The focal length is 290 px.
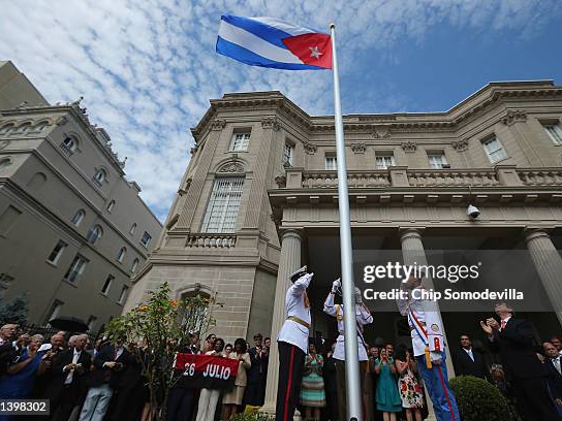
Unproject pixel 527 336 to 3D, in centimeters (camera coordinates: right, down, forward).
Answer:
(414, 213, 462)

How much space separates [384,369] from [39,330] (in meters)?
16.9

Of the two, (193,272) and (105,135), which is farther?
(105,135)

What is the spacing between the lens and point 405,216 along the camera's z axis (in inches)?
357

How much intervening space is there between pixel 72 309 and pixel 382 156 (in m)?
28.1

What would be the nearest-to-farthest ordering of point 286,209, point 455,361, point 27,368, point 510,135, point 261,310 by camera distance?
point 27,368 → point 455,361 → point 286,209 → point 261,310 → point 510,135

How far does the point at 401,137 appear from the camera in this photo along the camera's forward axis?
18.7m

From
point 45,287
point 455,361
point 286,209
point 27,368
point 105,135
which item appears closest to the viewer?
point 27,368

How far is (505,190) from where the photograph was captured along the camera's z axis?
28.5 feet

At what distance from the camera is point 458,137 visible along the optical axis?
58.6ft

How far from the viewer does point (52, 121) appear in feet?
85.1

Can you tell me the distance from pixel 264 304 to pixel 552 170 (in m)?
11.7

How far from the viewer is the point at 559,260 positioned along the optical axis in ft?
25.4

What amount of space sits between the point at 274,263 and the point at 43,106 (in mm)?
27763

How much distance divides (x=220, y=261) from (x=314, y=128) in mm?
11778

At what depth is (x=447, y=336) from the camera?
12.5 meters

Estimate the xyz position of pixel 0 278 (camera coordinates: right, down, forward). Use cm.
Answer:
(-1877, 454, 2015)

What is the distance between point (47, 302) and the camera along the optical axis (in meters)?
23.0

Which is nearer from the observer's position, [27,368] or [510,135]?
[27,368]

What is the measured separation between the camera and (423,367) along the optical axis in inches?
175

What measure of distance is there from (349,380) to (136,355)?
5.12 meters

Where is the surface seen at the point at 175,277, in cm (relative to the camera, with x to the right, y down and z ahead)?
(-456, 288, 1262)

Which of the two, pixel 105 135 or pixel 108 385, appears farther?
pixel 105 135
